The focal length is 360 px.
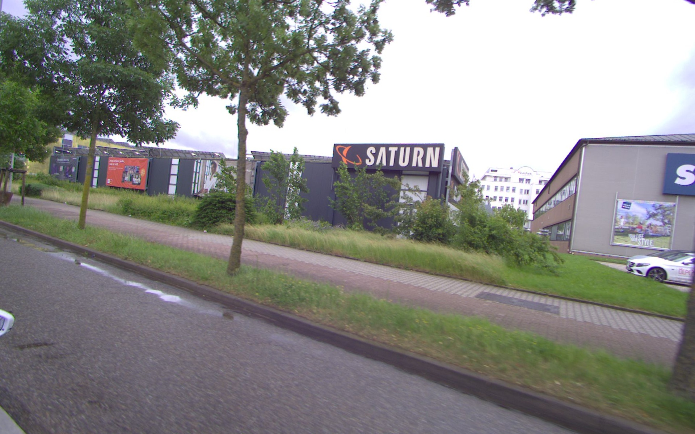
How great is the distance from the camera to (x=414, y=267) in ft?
37.2

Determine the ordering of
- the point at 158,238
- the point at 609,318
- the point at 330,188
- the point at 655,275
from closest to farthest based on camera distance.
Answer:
1. the point at 609,318
2. the point at 158,238
3. the point at 655,275
4. the point at 330,188

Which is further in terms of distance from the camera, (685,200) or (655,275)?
(685,200)

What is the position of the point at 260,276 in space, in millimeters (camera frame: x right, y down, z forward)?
(-1698, 911, 6853)

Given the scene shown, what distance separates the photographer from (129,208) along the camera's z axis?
20344mm

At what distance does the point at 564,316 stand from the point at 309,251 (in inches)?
330

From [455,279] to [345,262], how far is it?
338 cm

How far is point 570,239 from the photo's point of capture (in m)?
32.8

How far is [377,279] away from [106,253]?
6.48m

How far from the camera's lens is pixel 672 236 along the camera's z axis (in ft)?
97.4

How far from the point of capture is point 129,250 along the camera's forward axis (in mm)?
8034

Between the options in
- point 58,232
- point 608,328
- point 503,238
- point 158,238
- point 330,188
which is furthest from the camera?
point 330,188

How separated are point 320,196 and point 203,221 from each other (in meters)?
11.4

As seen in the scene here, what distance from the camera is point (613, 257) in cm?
3130

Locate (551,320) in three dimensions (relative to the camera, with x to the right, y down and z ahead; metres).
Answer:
(3.85, 1.73, 6.79)

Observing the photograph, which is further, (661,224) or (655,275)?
(661,224)

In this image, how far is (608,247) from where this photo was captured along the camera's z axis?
103ft

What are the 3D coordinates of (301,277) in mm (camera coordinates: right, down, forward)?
(-1032, 1077, 7785)

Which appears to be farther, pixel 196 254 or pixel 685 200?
pixel 685 200

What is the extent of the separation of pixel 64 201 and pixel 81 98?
19.5 metres

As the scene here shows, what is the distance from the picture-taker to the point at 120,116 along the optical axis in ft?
40.7

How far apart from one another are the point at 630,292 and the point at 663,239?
2671cm

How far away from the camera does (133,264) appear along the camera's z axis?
7553 millimetres
